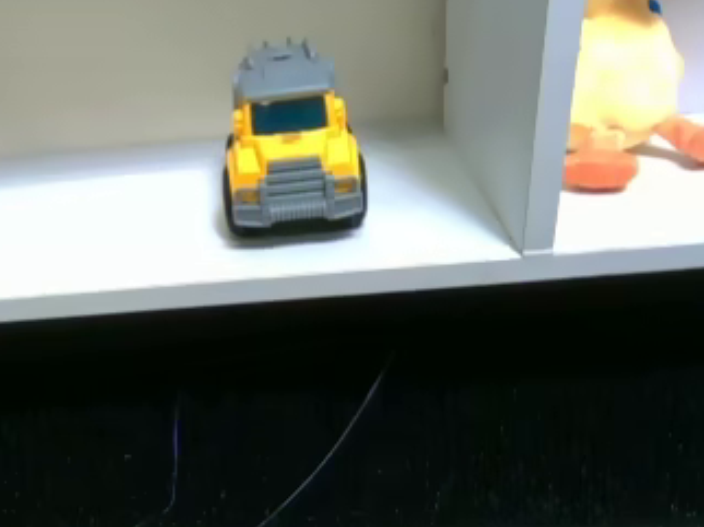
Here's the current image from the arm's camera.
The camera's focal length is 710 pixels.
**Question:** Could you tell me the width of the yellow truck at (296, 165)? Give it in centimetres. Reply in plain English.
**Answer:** I'd say 5.3cm.

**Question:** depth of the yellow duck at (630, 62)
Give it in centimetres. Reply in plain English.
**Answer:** Looks like 33.3cm.

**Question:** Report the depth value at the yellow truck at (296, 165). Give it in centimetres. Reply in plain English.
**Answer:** It's roughly 29.6cm from the lens.

